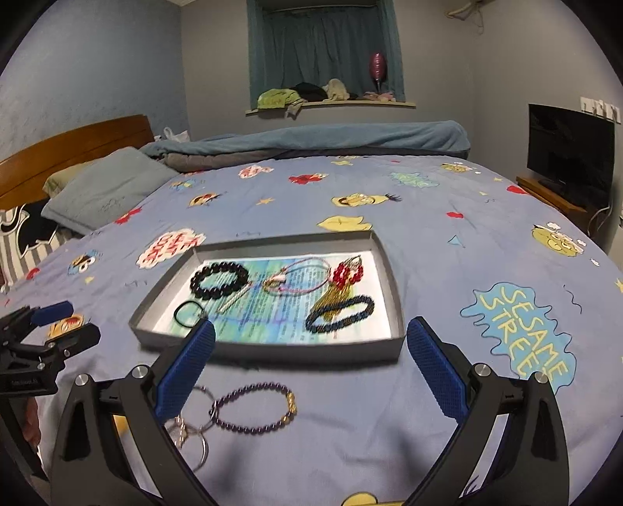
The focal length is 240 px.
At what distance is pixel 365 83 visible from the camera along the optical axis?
87.22 inches

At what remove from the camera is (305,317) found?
0.841 ft

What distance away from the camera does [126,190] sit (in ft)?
2.594

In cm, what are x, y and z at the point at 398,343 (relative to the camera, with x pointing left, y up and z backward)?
(-7.3, -7.2, -17.6)

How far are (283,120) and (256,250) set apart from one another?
2.116m

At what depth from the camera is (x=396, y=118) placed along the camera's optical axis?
1.910 m

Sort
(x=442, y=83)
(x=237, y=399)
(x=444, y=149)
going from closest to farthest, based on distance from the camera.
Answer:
(x=237, y=399) → (x=444, y=149) → (x=442, y=83)

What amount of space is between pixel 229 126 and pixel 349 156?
165.0 centimetres

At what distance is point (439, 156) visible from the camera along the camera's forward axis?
946 mm

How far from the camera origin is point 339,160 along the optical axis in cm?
95.8

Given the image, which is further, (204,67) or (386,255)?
(204,67)

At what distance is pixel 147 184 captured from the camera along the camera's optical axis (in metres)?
0.910

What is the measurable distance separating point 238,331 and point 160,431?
0.214m

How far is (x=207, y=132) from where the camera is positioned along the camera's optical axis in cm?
211.1

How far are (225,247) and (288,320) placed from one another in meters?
0.179

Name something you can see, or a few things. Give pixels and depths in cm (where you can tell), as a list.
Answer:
- purple bead bracelet [253,409]
- dark blue bracelet [341,313]
- black bead bracelet [219,280]
- chain [191,432]
- grey tray [273,352]: 19.2 cm

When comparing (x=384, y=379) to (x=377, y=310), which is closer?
(x=384, y=379)

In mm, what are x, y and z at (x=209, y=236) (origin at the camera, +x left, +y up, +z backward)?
(208, 40, -472)
